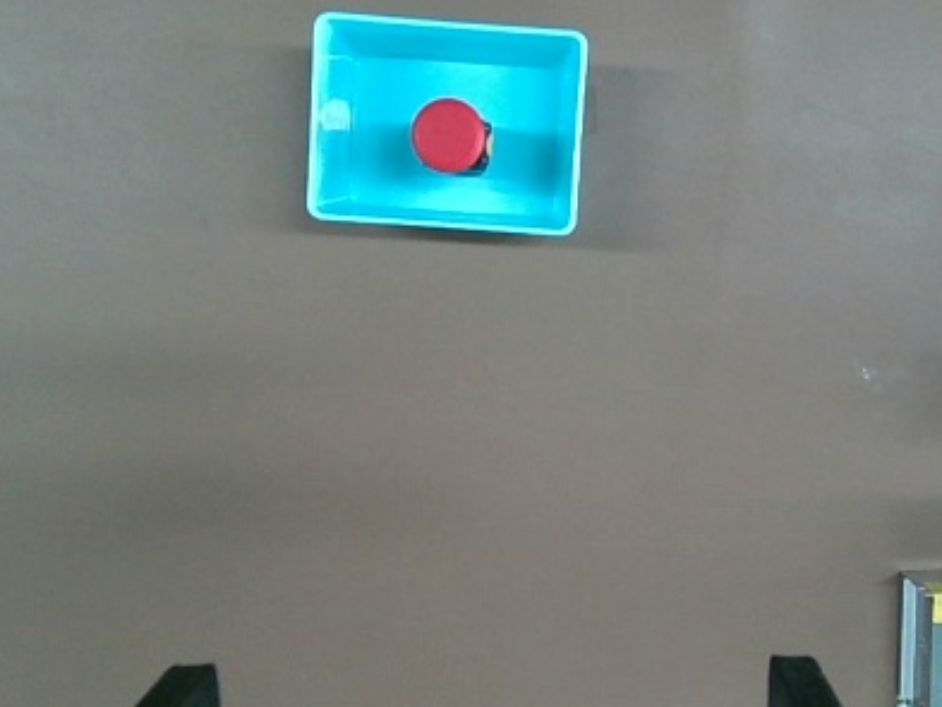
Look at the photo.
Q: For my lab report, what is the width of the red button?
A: 1.5 inches
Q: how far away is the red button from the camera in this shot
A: 19.0 inches
